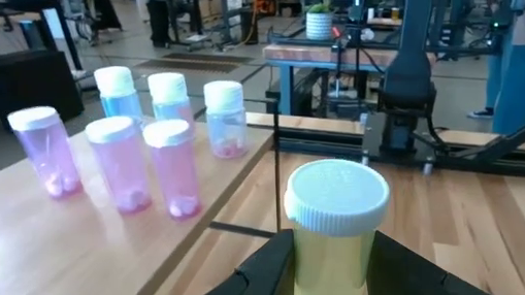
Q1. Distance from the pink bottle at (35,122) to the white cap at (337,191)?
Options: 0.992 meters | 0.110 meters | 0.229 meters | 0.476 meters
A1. 0.229 meters

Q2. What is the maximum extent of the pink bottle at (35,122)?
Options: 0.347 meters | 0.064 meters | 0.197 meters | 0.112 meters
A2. 0.064 meters

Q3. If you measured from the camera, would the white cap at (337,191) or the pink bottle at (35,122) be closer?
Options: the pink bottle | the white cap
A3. the white cap

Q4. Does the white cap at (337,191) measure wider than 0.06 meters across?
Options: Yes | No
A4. No

